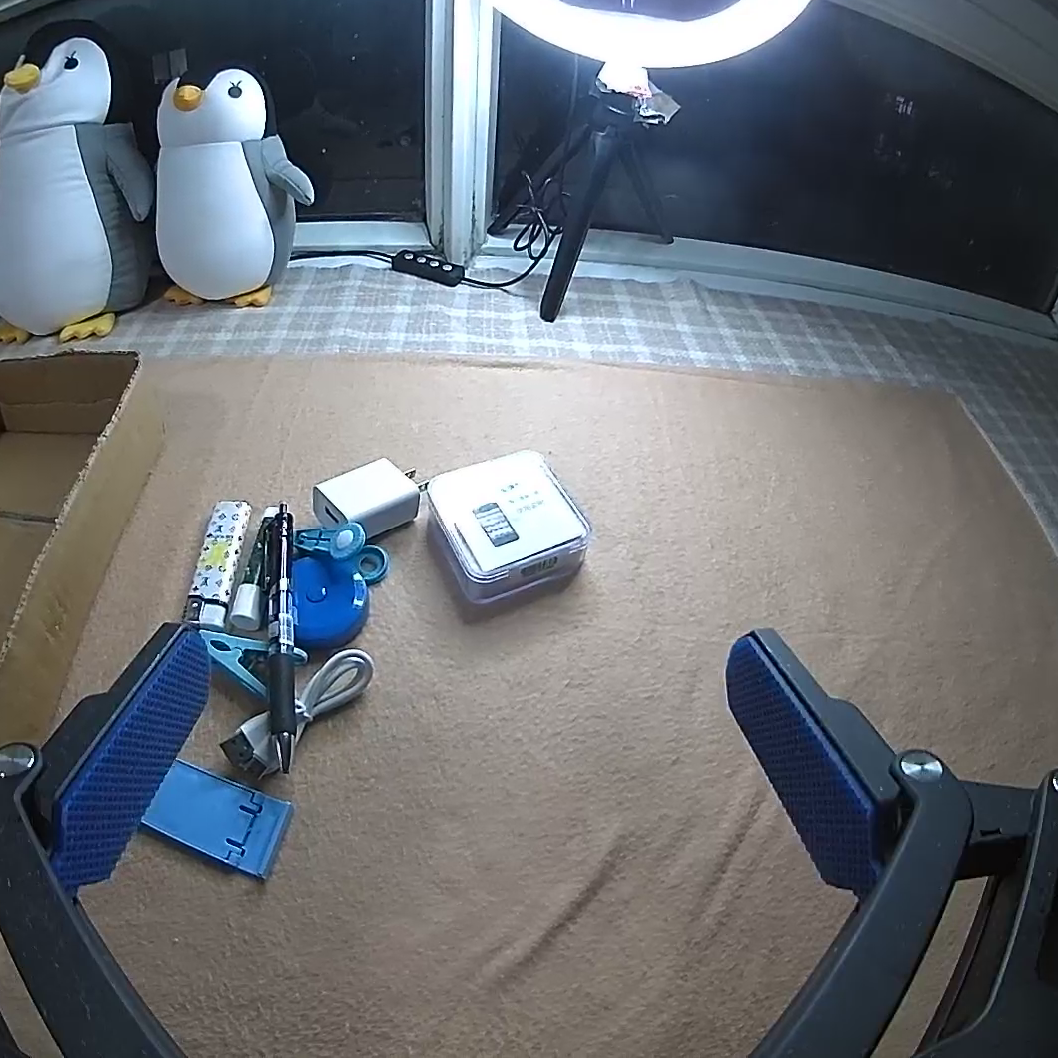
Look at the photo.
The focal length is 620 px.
The estimated depth of the blue round case from the camera is 283mm.
The black pen and the flat blue stand differ in depth, and the closer of them is the flat blue stand.
The true length of the white charger, not its pixel size, is 56mm.
Measured across, the white charger comes to 40mm.
The patterned lighter is at a depth of 304mm.
